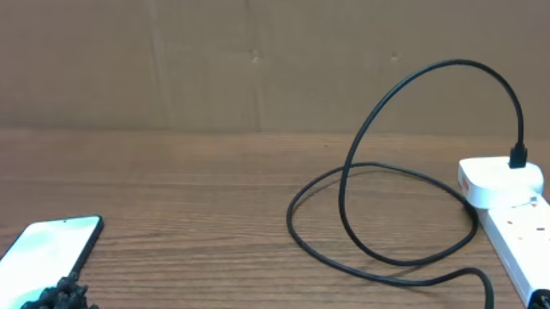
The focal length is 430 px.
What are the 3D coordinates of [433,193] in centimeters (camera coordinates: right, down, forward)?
(17.4, 4.3, 46.1)

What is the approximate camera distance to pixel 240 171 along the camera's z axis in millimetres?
550

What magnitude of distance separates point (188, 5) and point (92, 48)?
173mm

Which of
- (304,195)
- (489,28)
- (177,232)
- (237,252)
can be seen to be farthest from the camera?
(489,28)

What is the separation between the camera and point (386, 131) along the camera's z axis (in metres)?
0.617

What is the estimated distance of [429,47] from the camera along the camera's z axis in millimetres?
551

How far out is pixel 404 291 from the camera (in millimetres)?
338

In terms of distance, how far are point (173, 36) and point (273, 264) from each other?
0.386 metres

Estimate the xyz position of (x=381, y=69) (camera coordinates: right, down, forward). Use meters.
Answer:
(0.146, -0.116, 0.579)

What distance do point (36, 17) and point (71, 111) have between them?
0.482 feet

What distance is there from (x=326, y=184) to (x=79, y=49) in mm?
438

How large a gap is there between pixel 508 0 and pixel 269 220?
393mm

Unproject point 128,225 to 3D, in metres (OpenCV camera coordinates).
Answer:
(-0.149, 0.073, 0.461)

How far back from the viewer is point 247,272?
0.378 metres

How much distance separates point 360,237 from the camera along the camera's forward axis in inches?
16.00

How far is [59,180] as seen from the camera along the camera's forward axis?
567mm

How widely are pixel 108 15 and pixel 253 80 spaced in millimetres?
226

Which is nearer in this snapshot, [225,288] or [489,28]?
[225,288]

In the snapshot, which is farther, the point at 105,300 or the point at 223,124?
the point at 223,124

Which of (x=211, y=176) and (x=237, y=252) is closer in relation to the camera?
(x=237, y=252)

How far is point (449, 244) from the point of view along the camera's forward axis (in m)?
0.382

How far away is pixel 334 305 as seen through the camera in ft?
1.090

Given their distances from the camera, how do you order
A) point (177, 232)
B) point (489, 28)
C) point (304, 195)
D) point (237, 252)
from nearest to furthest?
point (237, 252) → point (177, 232) → point (304, 195) → point (489, 28)
